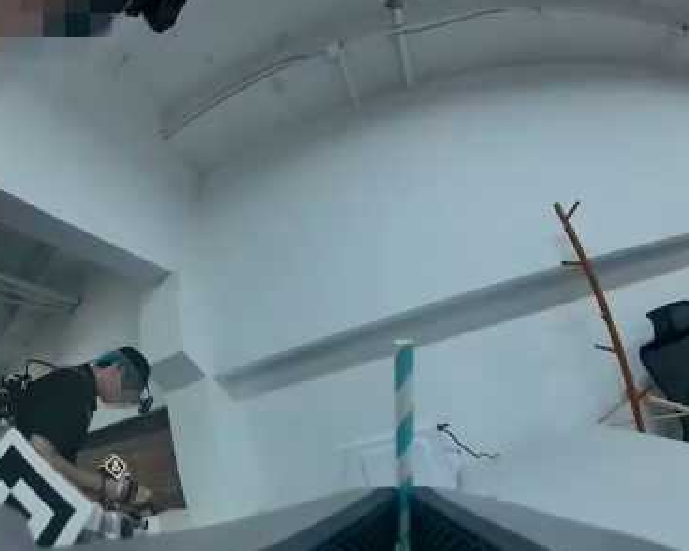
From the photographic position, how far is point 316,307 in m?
1.392

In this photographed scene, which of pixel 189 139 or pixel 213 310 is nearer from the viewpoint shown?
pixel 213 310

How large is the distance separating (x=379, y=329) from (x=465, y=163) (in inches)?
39.46

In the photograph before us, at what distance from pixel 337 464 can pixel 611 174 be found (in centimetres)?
213.2

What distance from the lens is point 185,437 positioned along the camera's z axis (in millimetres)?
1369

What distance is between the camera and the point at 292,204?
1716mm

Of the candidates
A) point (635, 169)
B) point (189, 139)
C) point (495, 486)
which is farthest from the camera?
point (189, 139)

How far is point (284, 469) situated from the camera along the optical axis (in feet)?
4.146

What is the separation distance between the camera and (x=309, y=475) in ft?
3.961

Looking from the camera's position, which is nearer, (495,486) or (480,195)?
(495,486)

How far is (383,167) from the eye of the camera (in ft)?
5.248

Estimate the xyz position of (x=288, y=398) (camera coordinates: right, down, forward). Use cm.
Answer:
(-31.7, 63.9, 140.9)

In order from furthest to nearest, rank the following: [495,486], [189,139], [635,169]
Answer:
[189,139]
[635,169]
[495,486]

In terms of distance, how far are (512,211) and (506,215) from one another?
0.038 metres

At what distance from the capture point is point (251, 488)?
126.3cm

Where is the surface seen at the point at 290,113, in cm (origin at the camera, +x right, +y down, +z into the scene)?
(-40.7, -116.9, 201.6)

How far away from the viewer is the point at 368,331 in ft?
4.444

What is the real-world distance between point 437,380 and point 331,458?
66.5 centimetres

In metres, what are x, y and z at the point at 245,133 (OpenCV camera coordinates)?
(-0.738, -1.058, 2.081)

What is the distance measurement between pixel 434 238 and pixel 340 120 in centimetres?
113.8

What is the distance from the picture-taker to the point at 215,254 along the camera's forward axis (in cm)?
179.6

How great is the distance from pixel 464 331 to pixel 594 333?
2.129 feet

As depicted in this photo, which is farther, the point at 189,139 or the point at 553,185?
the point at 189,139
